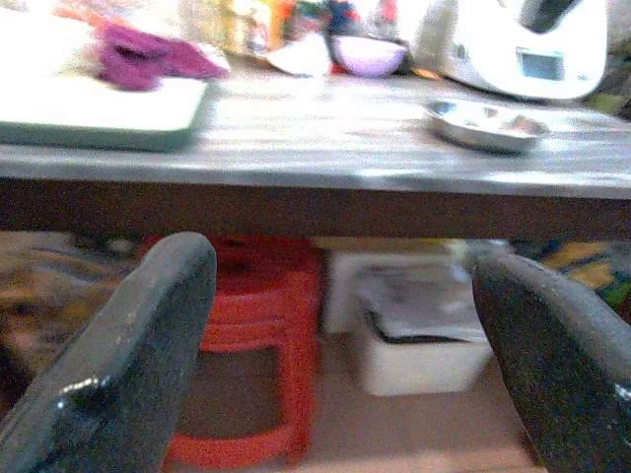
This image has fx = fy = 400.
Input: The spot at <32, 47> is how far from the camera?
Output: ~40.9 cm.
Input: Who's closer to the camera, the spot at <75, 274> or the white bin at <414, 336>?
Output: The spot at <75, 274>.
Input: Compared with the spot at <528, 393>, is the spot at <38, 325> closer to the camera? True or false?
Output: False.
